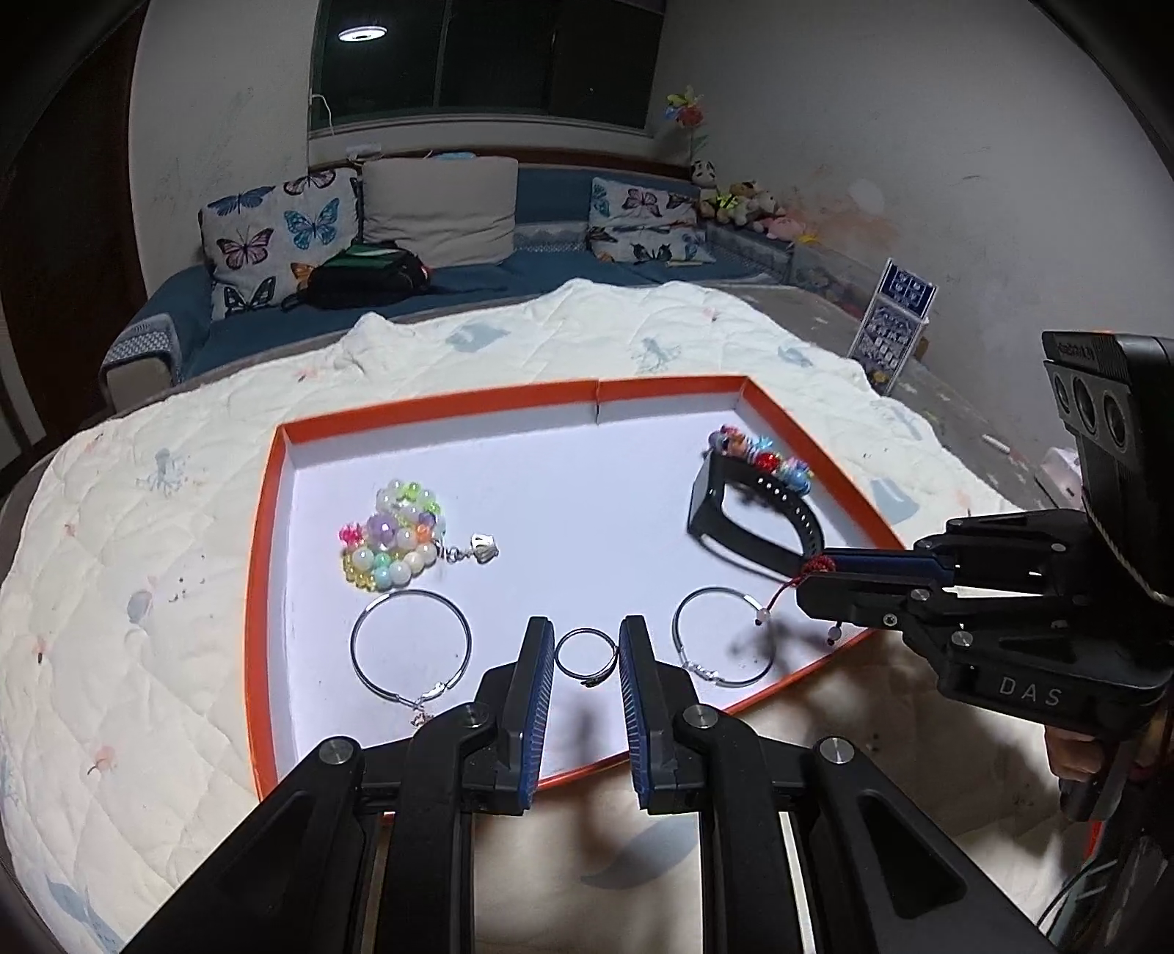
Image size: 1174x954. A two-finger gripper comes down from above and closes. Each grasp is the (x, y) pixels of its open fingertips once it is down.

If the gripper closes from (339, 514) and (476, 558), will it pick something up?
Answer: Yes

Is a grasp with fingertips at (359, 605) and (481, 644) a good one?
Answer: No

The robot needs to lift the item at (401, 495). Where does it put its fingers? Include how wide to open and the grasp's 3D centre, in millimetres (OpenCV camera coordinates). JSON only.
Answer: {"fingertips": [[315, 536], [482, 536]], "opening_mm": 81, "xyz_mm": [-87, 12, 189]}

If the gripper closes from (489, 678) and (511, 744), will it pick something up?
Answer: No

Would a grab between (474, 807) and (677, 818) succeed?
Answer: No

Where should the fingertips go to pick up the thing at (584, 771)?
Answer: [[564, 746], [592, 813]]

